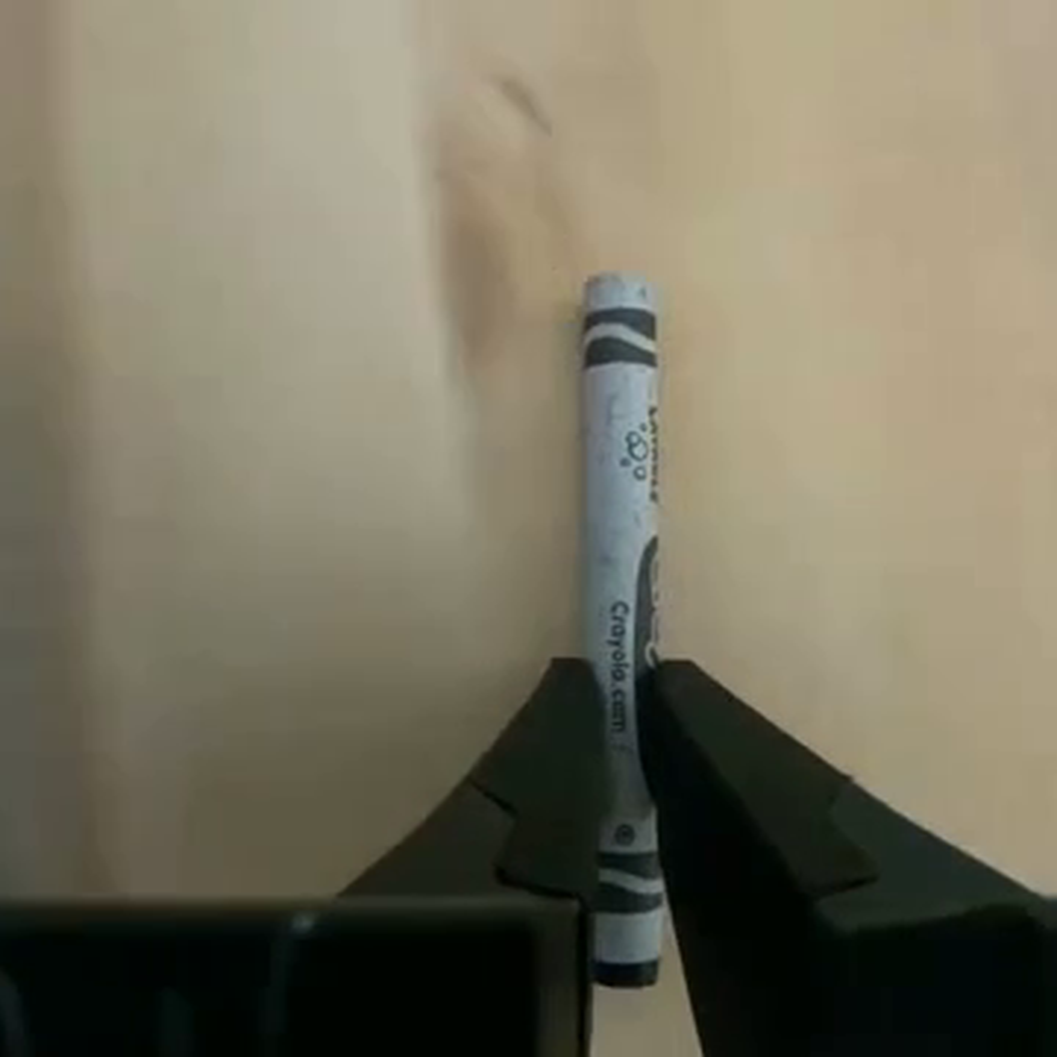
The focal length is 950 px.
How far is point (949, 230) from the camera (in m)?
0.120
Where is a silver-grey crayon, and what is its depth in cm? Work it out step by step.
Position in the image: (620, 503)
Endpoints: (617, 274), (629, 987)
Apparent span = √((629 − 617)² + (987 − 274)²) = 713 px
Real span ≈ 7.9 cm
Depth = focal length × real span / apparent span = 950 × 7.9 / 713 = 10.5 cm
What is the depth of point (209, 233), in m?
0.108
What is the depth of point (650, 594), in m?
0.105
